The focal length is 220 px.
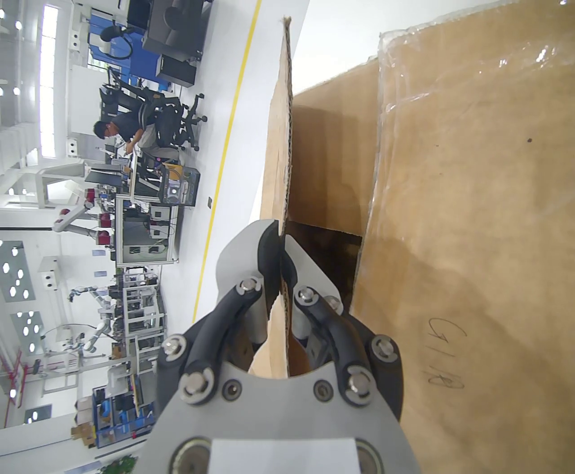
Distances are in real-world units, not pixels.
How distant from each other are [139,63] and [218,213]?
10.755 feet

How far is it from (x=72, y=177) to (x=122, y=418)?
5.521m

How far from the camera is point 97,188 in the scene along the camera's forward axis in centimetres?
293.0

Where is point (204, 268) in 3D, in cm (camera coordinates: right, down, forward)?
(-90.2, 35.3, 257.2)

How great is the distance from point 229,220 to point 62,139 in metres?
5.711

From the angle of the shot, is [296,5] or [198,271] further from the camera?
[198,271]

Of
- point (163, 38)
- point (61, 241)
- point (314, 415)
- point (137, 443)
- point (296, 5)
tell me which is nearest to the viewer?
point (314, 415)

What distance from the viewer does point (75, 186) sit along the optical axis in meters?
4.946

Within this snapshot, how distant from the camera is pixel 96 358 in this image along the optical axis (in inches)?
168.48

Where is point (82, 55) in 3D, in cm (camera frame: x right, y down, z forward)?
(-387.7, -361.0, 375.2)

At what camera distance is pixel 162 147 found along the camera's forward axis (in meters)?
3.032

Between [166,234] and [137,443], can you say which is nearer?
[166,234]

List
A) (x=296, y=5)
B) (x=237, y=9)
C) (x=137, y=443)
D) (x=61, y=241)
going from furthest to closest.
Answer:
1. (x=61, y=241)
2. (x=137, y=443)
3. (x=237, y=9)
4. (x=296, y=5)

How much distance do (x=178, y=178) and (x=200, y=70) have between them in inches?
59.94

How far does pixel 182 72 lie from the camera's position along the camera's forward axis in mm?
2852

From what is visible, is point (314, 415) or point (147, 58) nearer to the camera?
point (314, 415)

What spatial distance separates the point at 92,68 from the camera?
395.6cm

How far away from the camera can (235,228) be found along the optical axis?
194.6 centimetres

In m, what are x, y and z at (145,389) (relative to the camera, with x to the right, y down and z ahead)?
(-2.672, 3.012, 4.071)

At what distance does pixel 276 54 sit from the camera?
149.3 cm

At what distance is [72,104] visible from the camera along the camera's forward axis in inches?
164.02

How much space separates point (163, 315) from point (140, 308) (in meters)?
0.749

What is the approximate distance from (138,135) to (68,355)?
4.636m
